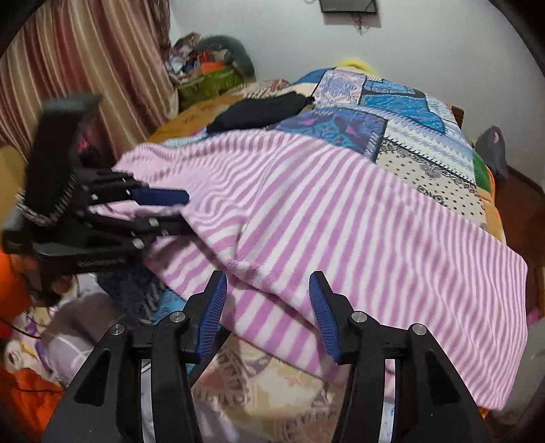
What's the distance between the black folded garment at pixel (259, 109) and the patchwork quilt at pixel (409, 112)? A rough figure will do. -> Roughly 16 inches.
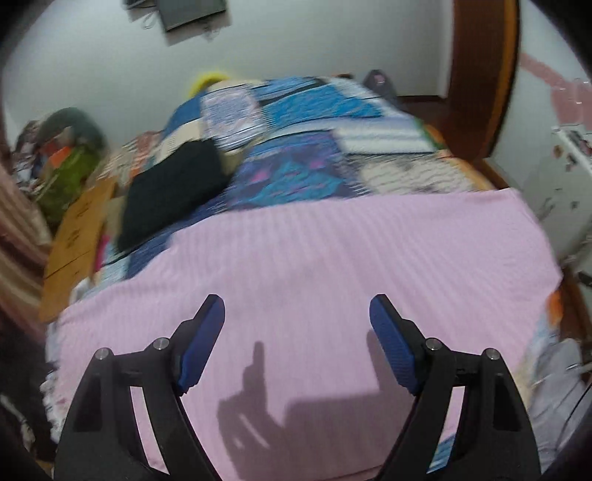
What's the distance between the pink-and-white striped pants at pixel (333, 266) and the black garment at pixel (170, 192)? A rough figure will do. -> Roughly 12 inches.
